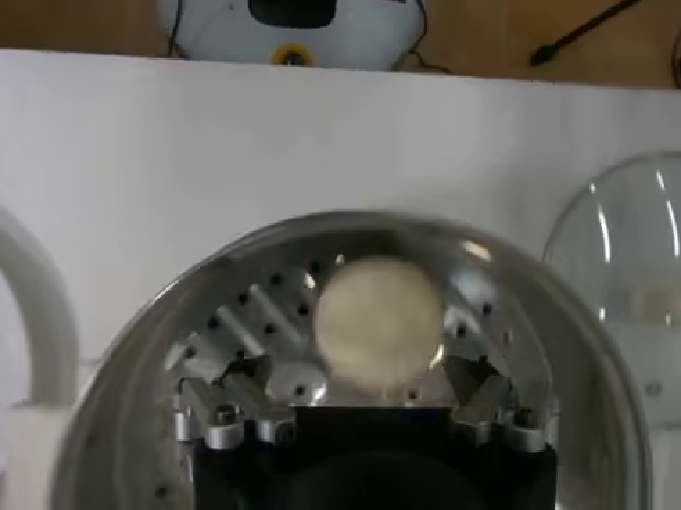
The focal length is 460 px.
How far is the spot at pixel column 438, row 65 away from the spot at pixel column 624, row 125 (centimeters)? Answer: 81.7 cm
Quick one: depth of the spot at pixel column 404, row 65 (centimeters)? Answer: 101.2 cm
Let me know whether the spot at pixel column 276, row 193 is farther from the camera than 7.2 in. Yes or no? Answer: Yes
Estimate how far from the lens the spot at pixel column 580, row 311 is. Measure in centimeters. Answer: 22.9 cm
